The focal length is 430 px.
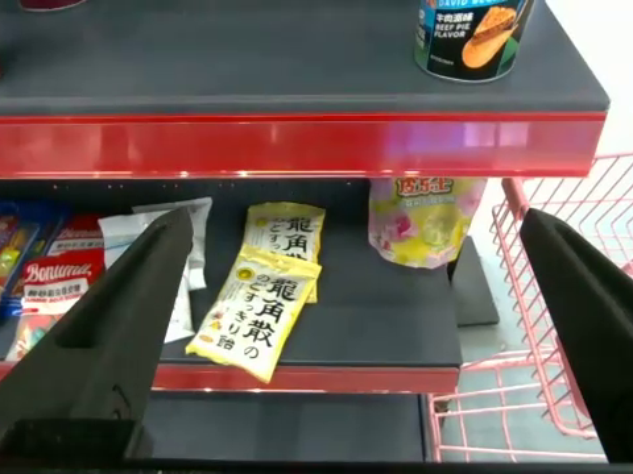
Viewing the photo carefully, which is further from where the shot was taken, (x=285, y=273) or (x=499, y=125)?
(x=285, y=273)

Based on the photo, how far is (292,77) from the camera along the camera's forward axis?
277 millimetres

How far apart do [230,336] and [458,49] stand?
0.469 m

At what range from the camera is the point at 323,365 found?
592 millimetres

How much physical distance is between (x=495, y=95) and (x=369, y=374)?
43.5cm

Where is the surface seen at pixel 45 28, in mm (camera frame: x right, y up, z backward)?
(-214, 165, -343)

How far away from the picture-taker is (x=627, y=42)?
1946 millimetres

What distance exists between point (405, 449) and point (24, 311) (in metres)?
0.736

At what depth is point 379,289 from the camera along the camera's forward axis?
2.186 feet

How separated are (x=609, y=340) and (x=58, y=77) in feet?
1.097

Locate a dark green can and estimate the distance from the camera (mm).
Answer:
(468, 32), 243 mm

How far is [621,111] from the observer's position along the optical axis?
170.6 centimetres

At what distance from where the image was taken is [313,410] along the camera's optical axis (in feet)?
3.048

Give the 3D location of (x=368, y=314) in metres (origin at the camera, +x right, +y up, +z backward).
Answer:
(0.077, -0.116, -0.642)

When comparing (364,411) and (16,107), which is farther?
(364,411)

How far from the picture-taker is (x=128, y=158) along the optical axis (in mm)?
274

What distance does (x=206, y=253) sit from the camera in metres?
0.711

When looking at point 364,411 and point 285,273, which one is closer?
point 285,273
